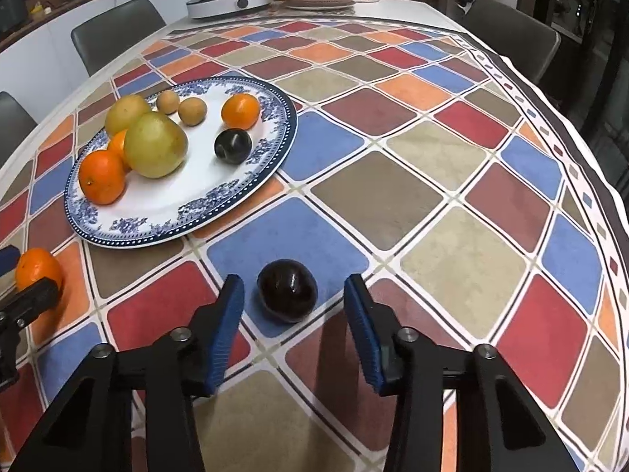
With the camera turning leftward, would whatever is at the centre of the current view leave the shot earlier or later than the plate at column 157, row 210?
earlier
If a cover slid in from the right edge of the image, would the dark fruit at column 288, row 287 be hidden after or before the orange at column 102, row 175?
before
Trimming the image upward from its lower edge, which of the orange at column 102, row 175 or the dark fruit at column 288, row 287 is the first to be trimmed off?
the dark fruit
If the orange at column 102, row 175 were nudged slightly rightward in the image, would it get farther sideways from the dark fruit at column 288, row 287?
no
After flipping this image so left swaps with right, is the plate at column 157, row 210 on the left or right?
right
